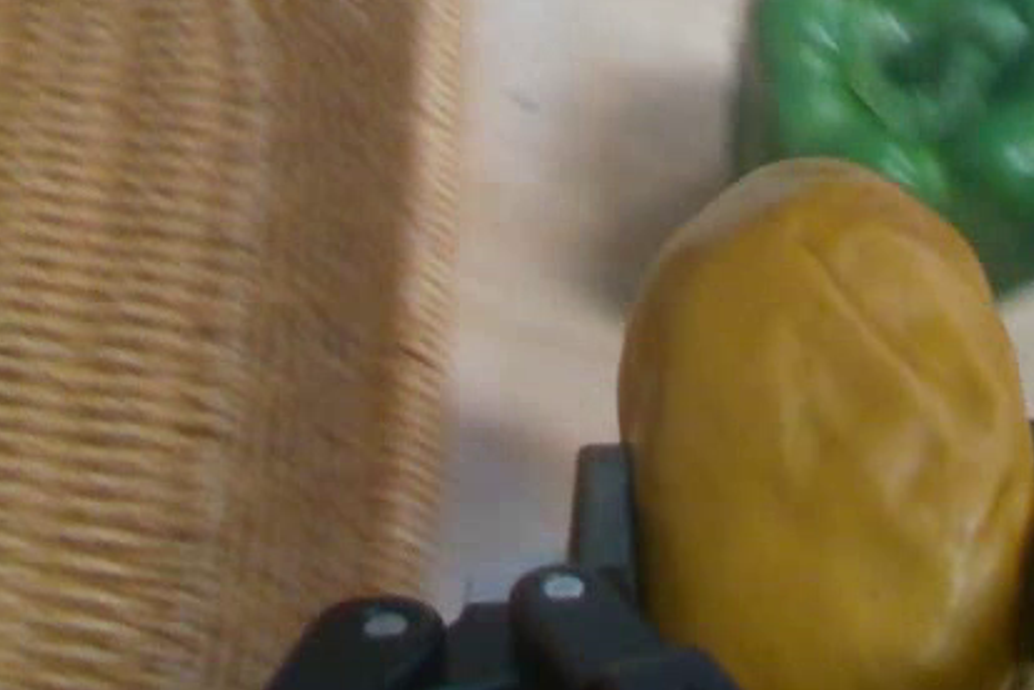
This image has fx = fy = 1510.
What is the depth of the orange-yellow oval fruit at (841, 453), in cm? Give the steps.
Real size ≈ 4.2 cm
Opposite edges: (633, 458), (1033, 450)
Size in pixels = √((1033 − 633)² + (458 − 450)²) = 400 px
Depth = focal length × real size ÷ size in pixels = 1510 × 4.2 ÷ 400 = 15.9 cm
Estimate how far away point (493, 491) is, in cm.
34.2
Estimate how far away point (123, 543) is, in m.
0.32
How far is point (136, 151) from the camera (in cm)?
34.8
